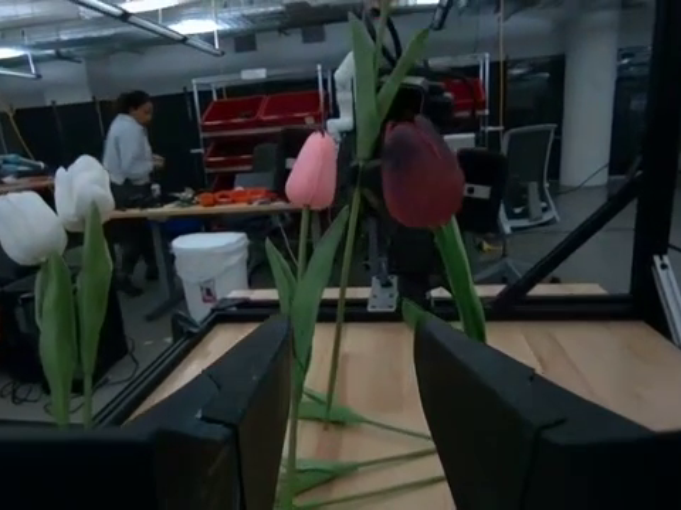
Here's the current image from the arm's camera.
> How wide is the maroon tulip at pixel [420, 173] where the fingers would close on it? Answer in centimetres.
3 cm
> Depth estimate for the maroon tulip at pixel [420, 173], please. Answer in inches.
7 in
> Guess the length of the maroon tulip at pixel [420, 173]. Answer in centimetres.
4 cm
